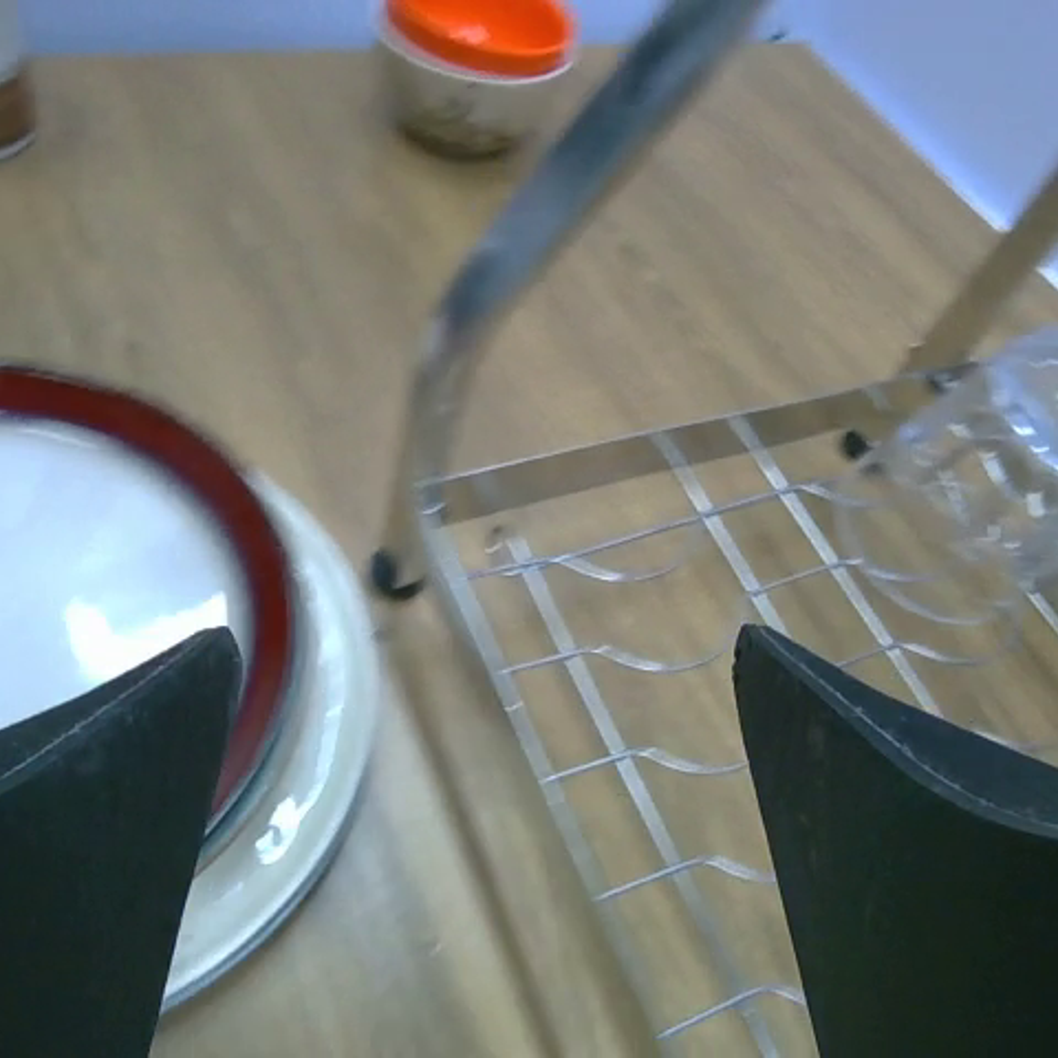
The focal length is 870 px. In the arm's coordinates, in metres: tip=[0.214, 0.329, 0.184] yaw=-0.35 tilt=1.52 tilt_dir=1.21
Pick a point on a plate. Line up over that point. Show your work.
Plate: pixel (283, 843)
Where the gripper would land: (385, 902)
Error right in the image ≈ -0.034 m
Error up in the image ≈ 0.010 m
Image right, in the arm's axes = (cos(yaw), sin(yaw)) = (cos(-0.35), sin(-0.35)) = (0.939, -0.343)
Image up, in the arm's axes = (-sin(yaw), cos(yaw)) = (0.343, 0.939)
Move = error right × image right + error up × image up = -0.034 × (0.939, -0.343) + 0.010 × (0.343, 0.939) = (-0.028, 0.021) m
Goal = tip + move = (0.214, 0.329) + (-0.028, 0.021) = (0.186, 0.350) m
Distance to move = √((-0.028)² + 0.021²) = 0.035 m
Lined up before moving (within 0.02 m)? 0.035 ≥ 0.02, so no
